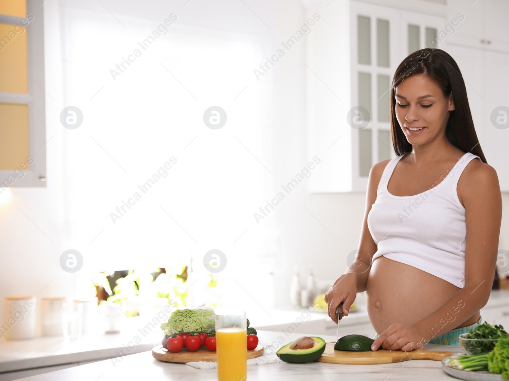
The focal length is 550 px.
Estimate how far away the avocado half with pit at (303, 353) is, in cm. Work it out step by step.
Edge pixels: (276, 355), (325, 341)
Actual size ~ 11.4 cm
Apparent size = sqrt((325 - 276)**2 + (355 - 341)**2) = 51 px
Distance = focal length * actual size / apparent size = 550 * 11.4 / 51 = 122.9 cm
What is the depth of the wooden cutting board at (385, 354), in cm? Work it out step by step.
Edge pixels: (325, 347), (449, 356)
Actual size ~ 27.9 cm
Apparent size = sqrt((449 - 325)**2 + (356 - 347)**2) = 124 px
Distance = focal length * actual size / apparent size = 550 * 27.9 / 124 = 123.8 cm
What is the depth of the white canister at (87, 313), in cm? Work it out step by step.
Edge pixels: (83, 298), (87, 333)
Actual size ~ 15.1 cm
Apparent size = sqrt((87 - 83)**2 + (333 - 298)**2) = 35 px
Distance = focal length * actual size / apparent size = 550 * 15.1 / 35 = 237.3 cm
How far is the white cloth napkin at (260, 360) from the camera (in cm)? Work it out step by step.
Edge pixels: (186, 363), (275, 353)
Actual size ~ 20.4 cm
Apparent size = sqrt((275 - 186)**2 + (363 - 353)**2) = 90 px
Distance = focal length * actual size / apparent size = 550 * 20.4 / 90 = 124.7 cm
